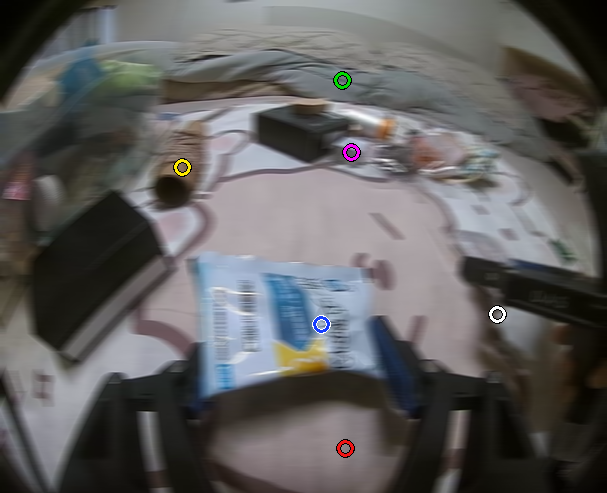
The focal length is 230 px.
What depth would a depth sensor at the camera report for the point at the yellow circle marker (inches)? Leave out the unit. 7.7
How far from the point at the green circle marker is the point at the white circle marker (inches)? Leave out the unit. 27.6
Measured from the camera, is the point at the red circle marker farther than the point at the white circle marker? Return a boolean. false
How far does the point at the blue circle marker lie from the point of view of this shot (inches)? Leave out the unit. 3.5
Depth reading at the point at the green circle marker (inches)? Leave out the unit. 20.9
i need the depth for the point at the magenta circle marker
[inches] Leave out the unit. 10.1
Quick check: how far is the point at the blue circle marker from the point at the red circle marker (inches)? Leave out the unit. 2.7
